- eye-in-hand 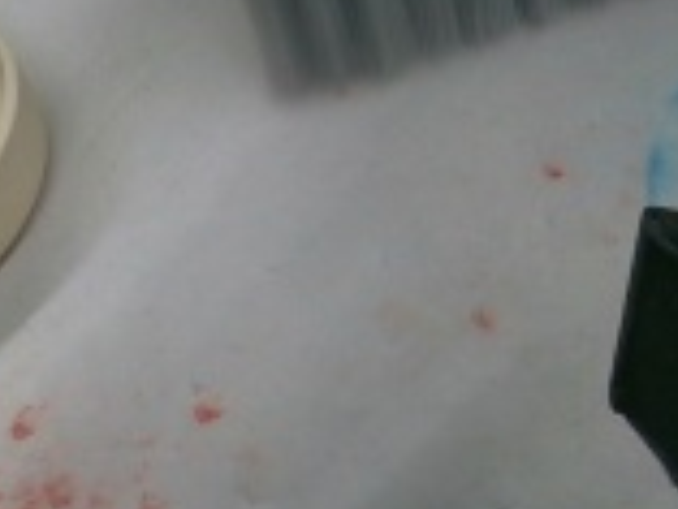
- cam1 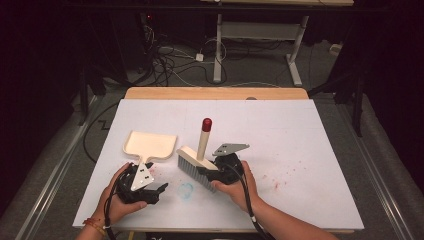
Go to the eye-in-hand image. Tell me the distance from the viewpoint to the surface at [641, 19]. It's roughly 17.3 cm from the lens.
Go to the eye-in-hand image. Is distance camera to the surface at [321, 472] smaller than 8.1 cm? no
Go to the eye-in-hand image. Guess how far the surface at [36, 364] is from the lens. The surface at [36, 364] sits about 15.8 cm away.
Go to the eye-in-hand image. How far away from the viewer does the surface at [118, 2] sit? About 20.1 cm.
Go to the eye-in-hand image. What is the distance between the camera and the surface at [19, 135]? It's 16.5 cm away.
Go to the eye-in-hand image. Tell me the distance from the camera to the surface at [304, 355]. Maybe 15.0 cm.
